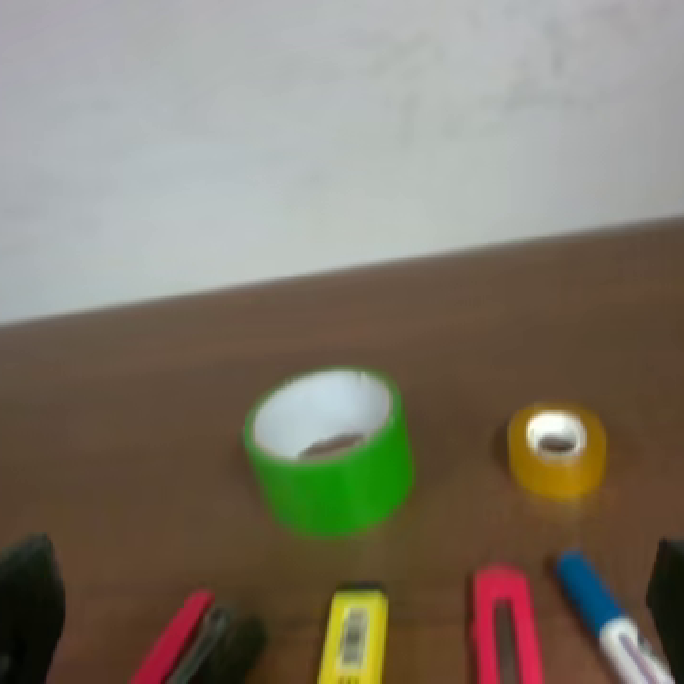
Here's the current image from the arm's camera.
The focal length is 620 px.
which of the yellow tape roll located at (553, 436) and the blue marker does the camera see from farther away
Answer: yellow tape roll
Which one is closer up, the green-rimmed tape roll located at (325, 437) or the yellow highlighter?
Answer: yellow highlighter
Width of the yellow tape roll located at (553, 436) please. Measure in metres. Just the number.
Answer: 0.049
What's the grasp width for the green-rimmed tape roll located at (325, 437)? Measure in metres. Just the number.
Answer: 0.081
